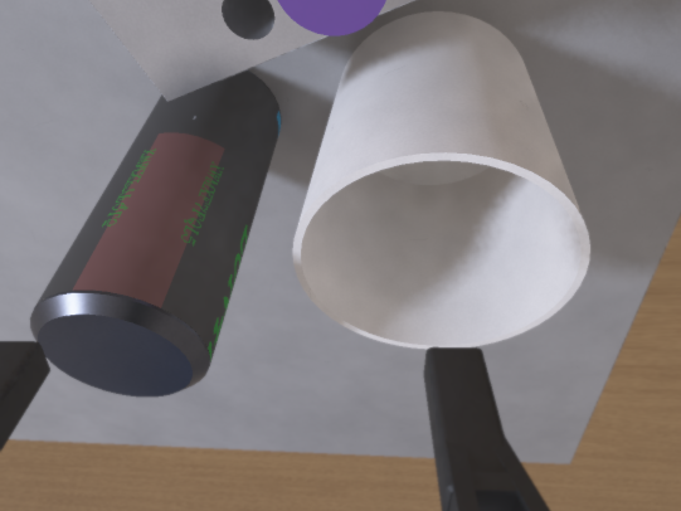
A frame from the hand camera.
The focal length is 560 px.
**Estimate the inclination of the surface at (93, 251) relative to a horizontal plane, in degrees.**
90

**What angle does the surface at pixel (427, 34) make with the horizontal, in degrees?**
87

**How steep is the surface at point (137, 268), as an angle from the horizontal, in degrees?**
90

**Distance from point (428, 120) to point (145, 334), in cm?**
9.9

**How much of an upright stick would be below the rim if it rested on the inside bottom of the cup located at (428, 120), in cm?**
8.8

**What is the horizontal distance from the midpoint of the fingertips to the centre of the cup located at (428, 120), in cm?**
6.9

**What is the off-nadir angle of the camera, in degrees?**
48

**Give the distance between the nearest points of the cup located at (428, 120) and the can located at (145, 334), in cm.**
2.1

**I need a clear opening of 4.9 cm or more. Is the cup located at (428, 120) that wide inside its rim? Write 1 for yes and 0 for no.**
1

